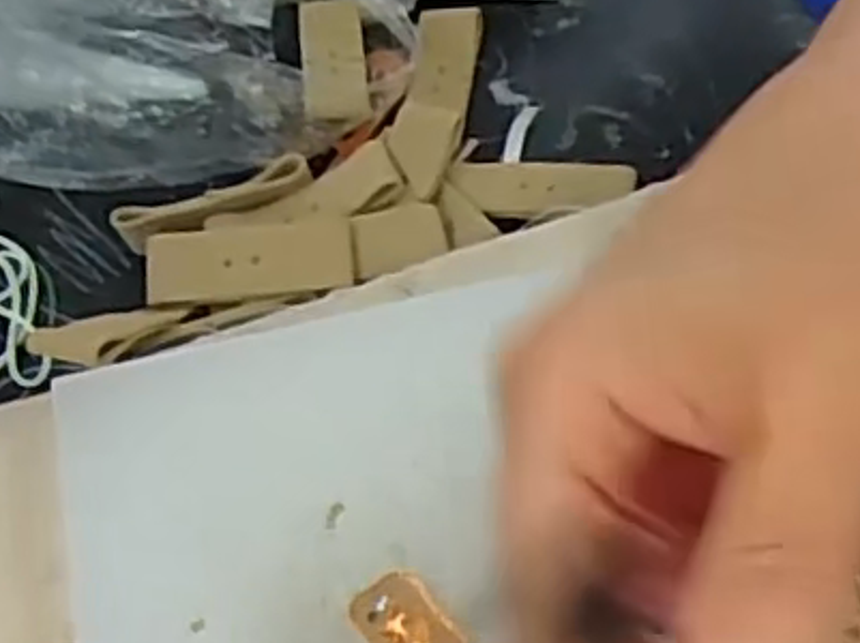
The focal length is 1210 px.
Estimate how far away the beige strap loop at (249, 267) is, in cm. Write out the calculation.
Opposite edges: (146, 274), (353, 254)
Actual size ≈ 6.0 cm
Size in the image = √((353 - 146)² + (274 - 254)²) = 208 px
Distance = focal length · actual size / size in the image = 1210 · 6.0 / 208 = 34.9 cm
